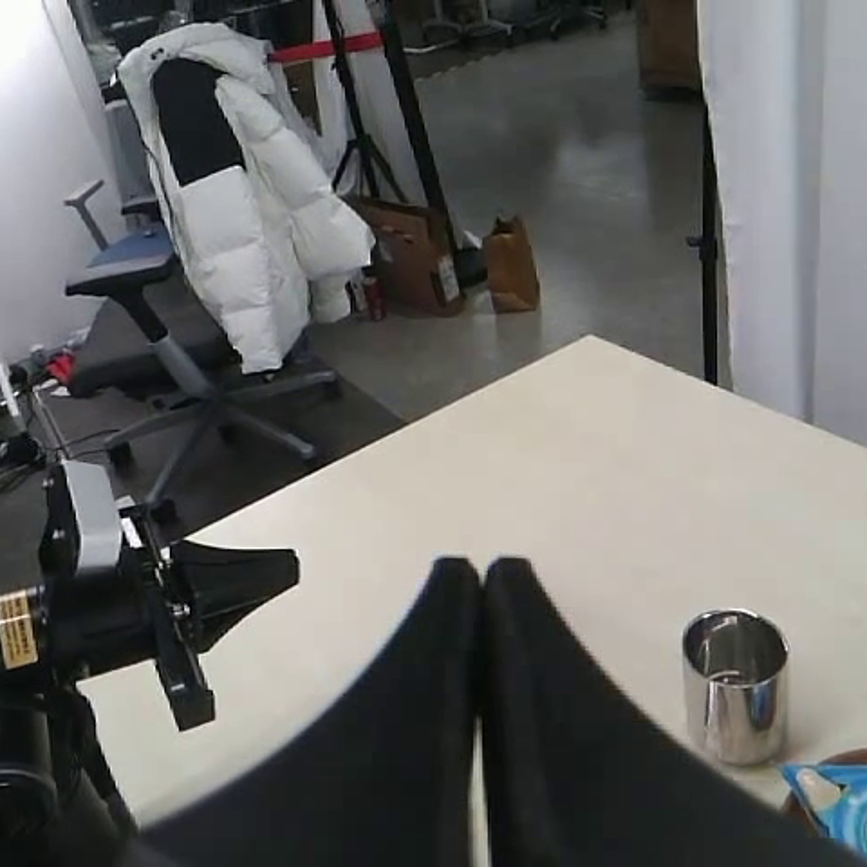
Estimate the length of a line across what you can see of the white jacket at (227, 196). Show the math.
Actual size ≈ 39.2 cm
Edge pixels: (168, 230), (316, 147)
Apparent size = √((316 - 168)² + (230 - 147)²) = 170 px
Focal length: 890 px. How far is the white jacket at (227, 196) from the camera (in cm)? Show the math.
Distance = focal length · actual size / apparent size = 890 · 39.2 / 170 = 205.2 cm
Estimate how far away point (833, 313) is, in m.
1.13
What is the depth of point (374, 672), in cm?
8.5
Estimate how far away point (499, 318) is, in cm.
285.6
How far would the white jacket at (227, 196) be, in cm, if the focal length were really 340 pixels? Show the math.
Distance = focal length · actual size / apparent size = 340 · 39.2 / 170 = 78.4 cm
